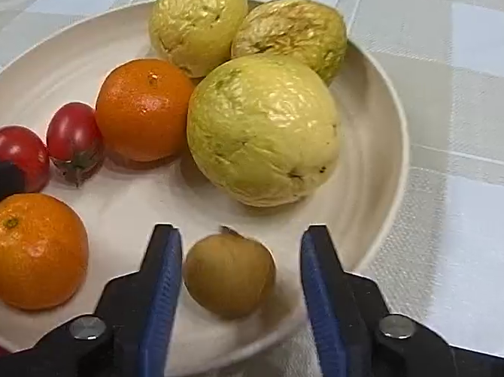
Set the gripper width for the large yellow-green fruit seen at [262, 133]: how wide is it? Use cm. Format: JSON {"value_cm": 5.3}
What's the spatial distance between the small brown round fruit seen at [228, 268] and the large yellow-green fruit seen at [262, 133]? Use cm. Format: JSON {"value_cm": 4.4}
